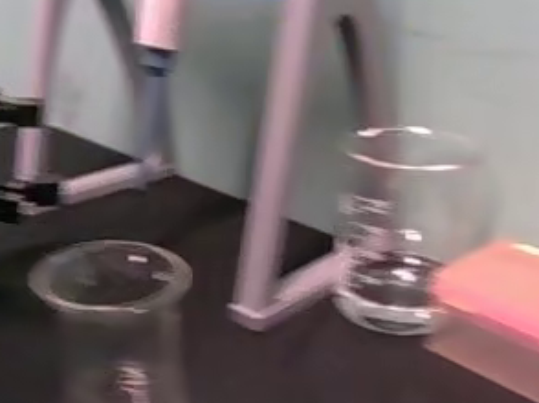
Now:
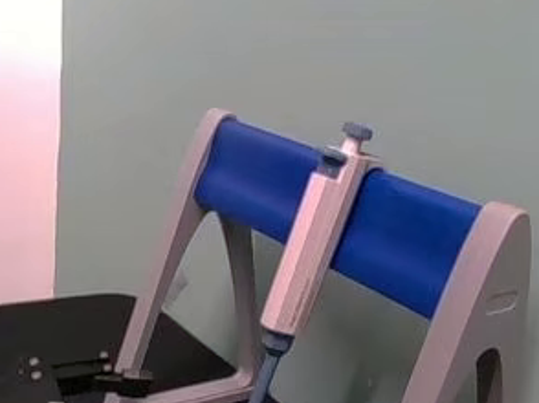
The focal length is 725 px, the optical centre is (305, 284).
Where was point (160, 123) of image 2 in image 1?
out of view
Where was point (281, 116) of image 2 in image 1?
out of view
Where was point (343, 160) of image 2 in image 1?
out of view
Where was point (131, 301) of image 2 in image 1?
hidden
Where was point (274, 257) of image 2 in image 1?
hidden
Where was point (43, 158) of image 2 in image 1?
out of view
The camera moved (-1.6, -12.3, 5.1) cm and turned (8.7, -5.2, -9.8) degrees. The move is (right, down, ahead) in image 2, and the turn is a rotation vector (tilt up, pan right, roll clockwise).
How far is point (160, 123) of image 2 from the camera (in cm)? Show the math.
Same point in image 1: out of view, so can't triangulate
Depth by eye ≈ 83.6 cm
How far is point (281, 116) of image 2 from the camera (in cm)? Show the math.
Same point in image 1: out of view, so can't triangulate
Depth by eye ≈ 66.0 cm
